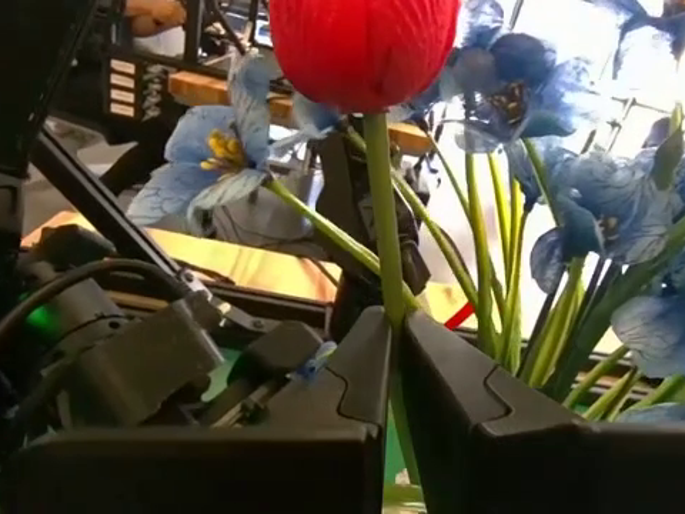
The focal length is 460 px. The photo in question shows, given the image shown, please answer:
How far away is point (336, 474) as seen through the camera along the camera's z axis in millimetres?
34

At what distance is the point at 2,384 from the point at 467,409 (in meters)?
0.238

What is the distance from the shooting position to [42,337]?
21.1 centimetres

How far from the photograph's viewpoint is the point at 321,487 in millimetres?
35

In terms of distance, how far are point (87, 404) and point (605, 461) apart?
204 mm

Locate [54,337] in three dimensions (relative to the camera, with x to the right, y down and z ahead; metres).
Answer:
(-0.128, 0.036, 0.209)

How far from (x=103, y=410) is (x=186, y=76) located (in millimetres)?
1343

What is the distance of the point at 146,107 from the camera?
1458 millimetres

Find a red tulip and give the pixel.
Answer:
(364,52)

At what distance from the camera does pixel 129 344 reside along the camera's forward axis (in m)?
0.191

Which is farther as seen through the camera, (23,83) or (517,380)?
(23,83)

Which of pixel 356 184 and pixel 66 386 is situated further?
pixel 356 184

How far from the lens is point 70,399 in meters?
0.195

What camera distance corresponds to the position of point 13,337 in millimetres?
211

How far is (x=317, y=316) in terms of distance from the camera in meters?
0.438

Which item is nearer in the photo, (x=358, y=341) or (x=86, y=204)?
(x=358, y=341)

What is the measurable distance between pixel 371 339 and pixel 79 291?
0.191m

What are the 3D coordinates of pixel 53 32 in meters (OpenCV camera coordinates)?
(-0.112, -0.088, 0.181)
